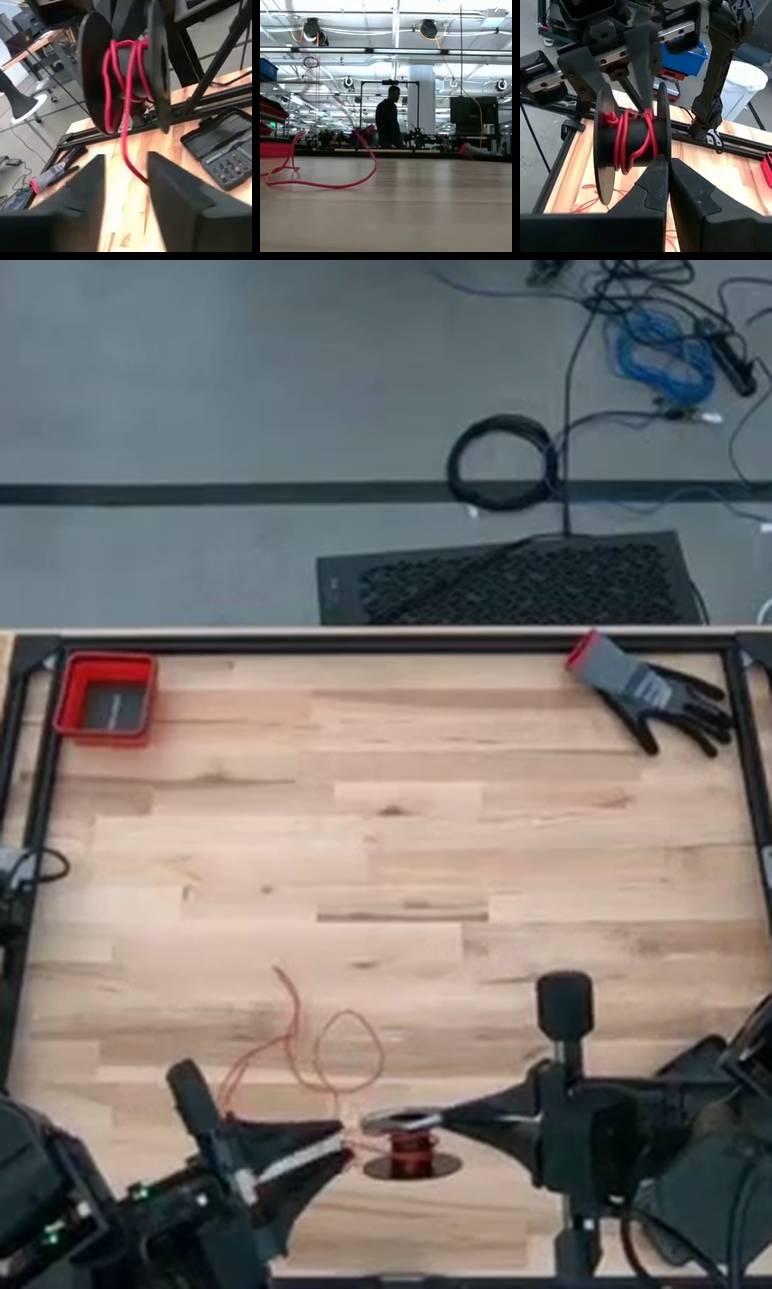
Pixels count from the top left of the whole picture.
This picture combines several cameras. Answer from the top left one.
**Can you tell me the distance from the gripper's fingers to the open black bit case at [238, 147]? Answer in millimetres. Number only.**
447

